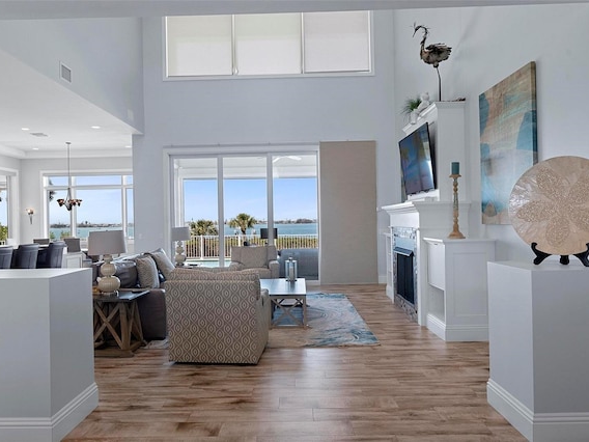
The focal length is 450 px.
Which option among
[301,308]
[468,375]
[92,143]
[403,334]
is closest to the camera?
[468,375]

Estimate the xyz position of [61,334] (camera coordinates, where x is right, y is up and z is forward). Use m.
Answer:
(-1.36, -0.66, 2.63)

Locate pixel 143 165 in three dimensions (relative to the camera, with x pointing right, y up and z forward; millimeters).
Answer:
(-2925, 1075, 8727)

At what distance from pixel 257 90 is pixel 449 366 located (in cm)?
646

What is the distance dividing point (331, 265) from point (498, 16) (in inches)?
205

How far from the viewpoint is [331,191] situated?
8.62m

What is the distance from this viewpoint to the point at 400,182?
827 cm

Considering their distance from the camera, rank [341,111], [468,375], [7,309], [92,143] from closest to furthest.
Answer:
[7,309] → [468,375] → [341,111] → [92,143]

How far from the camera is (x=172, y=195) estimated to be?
892 centimetres

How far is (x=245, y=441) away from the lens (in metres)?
2.51

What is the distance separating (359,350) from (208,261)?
17.3ft

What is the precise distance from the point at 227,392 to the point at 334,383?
31.2 inches

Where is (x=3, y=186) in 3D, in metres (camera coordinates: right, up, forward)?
(-7.52, 0.90, 11.59)

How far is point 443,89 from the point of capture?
19.4 ft

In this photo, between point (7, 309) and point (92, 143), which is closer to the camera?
point (7, 309)

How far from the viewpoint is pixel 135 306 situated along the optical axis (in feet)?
14.7

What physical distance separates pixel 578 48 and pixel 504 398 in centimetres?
250

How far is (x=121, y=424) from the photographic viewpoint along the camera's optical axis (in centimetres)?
274

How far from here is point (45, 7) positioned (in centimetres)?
302

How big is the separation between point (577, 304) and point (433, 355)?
1789mm

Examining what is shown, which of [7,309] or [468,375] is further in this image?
[468,375]

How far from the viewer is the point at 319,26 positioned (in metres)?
8.77

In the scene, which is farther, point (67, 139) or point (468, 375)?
point (67, 139)
